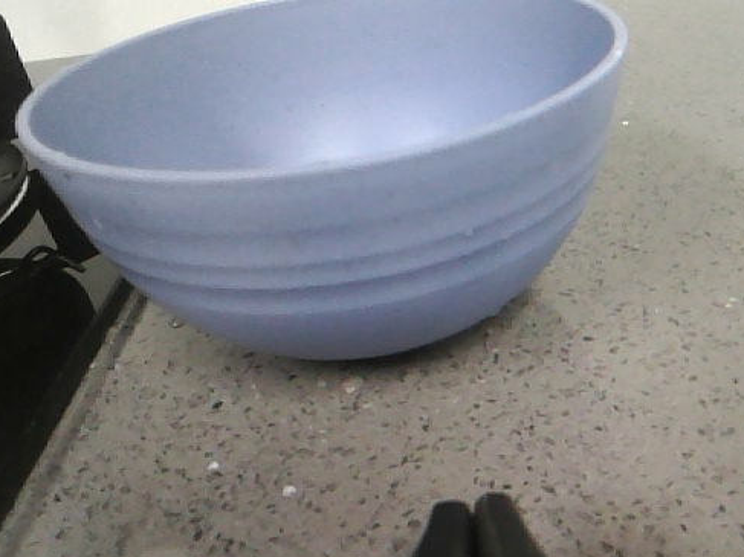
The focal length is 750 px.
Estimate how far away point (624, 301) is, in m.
0.221
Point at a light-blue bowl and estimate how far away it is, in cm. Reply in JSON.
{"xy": [335, 168], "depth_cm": 13.3}
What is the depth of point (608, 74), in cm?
16.0
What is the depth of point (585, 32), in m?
0.209
